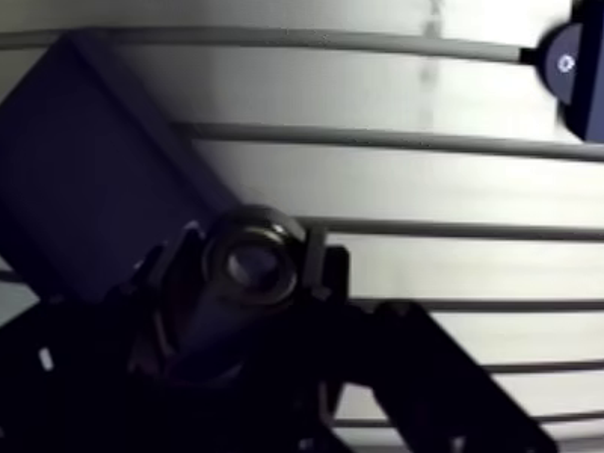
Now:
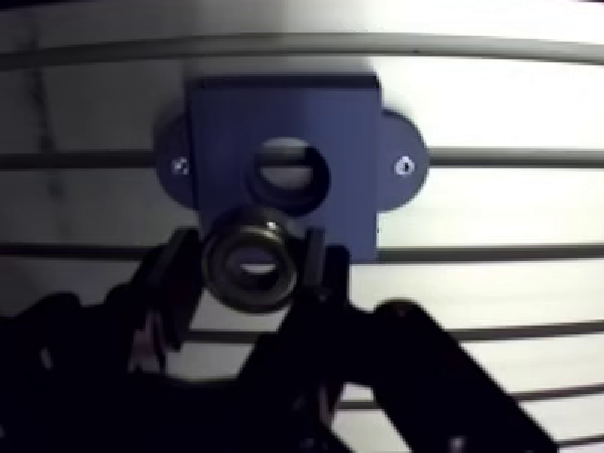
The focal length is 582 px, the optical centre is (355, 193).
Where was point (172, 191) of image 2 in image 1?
[552, 86]
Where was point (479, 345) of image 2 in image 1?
out of view
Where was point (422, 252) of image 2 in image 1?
out of view
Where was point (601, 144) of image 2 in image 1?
out of view
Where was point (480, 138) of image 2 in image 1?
out of view
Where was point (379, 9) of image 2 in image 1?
out of view
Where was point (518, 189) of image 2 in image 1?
out of view
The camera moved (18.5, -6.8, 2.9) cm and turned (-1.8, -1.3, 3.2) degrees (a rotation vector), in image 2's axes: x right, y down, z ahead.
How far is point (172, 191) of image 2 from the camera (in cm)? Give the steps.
In image 1: (552, 86)
Lens distortion: too large to triangulate
Depth ≈ 24.7 cm
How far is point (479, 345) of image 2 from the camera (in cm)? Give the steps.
In image 1: out of view, so can't triangulate
Depth ≈ 30.1 cm
